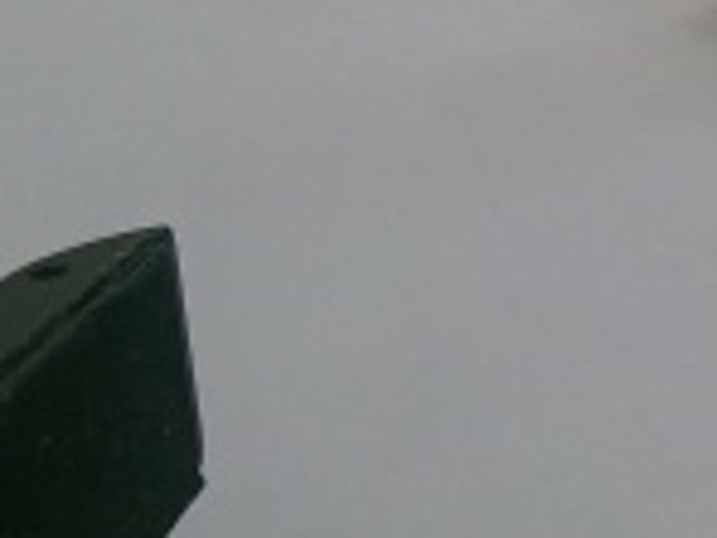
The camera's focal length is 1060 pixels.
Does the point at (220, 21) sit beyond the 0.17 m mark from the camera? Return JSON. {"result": true}
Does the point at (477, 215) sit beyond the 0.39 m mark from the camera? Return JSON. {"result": false}
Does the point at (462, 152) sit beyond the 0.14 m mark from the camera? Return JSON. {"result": true}
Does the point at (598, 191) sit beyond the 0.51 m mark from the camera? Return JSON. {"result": false}
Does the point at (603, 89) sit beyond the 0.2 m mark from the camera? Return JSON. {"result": true}
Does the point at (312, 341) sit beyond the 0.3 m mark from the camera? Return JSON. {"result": false}
